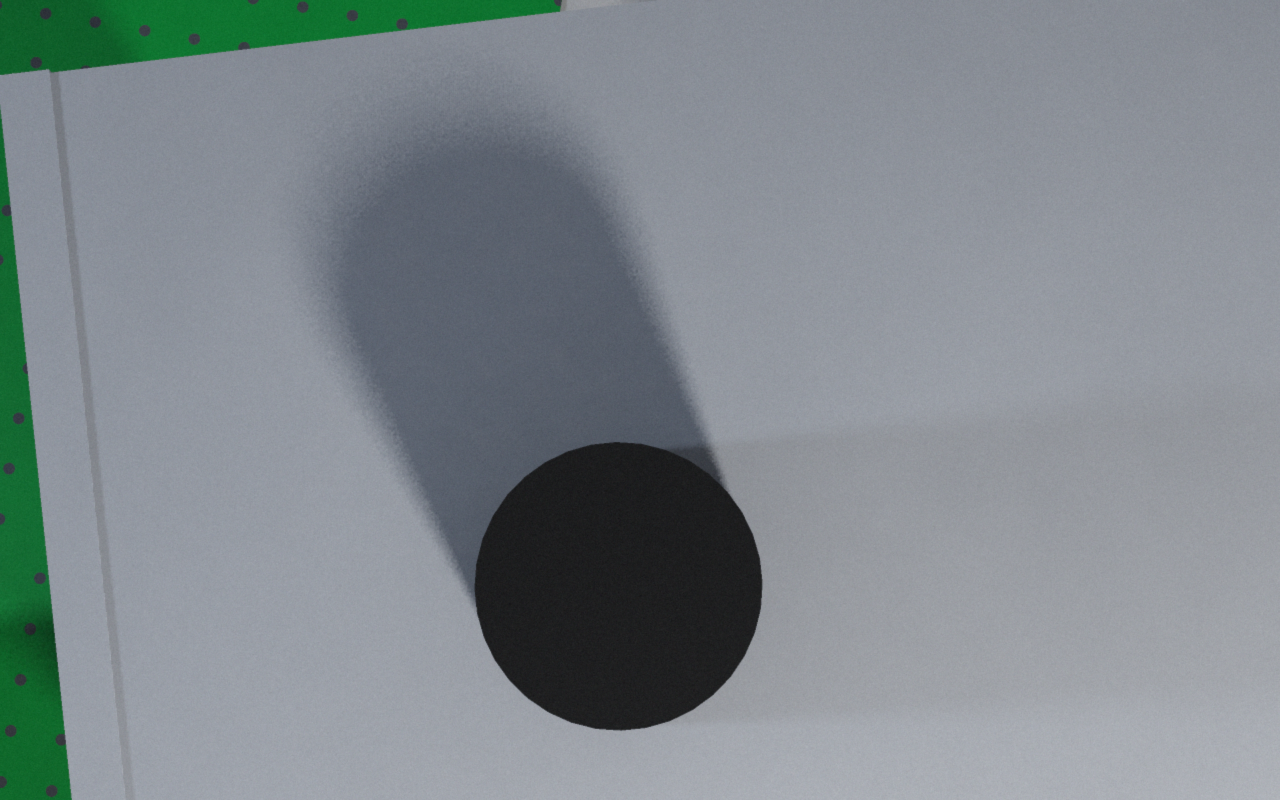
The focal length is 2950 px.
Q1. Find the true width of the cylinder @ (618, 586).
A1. about 4.6 cm

